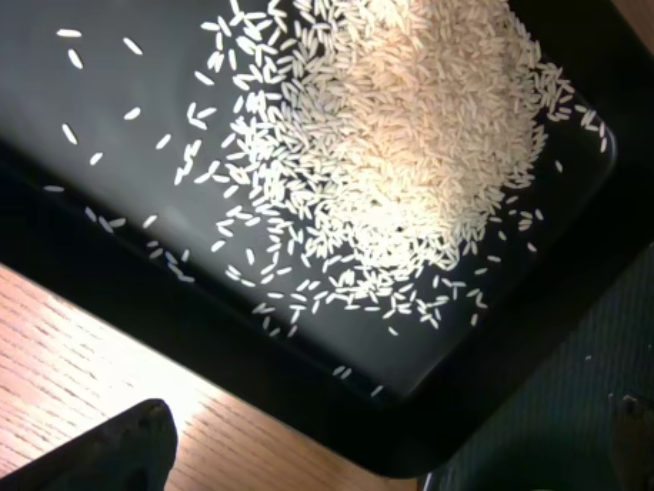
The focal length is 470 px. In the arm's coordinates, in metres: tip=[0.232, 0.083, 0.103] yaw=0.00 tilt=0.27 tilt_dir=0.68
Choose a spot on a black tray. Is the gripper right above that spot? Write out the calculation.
Black tray: at (9, 92)
Where the gripper would land: (339, 262)
Error right in the image ≈ -0.112 m
Error up in the image ≈ 0.067 m
Image right, in the arm's axes = (cos(yaw), sin(yaw)) = (cos(0.00), sin(0.00)) = (1.000, 0.000)
Image up, in the arm's axes = (-sin(yaw), cos(yaw)) = (0.000, 1.000)
Move = error right × image right + error up × image up = -0.112 × (1.000, 0.000) + 0.067 × (0.000, 1.000) = (-0.112, 0.067) m
New position = tip + move = (0.232, 0.083) + (-0.112, 0.067) = (0.120, 0.150) m
Length of the move = √((-0.112)² + 0.067²) = 0.131 m
Lined up (within 0.02 m)? 0.131 ≥ 0.02, so no
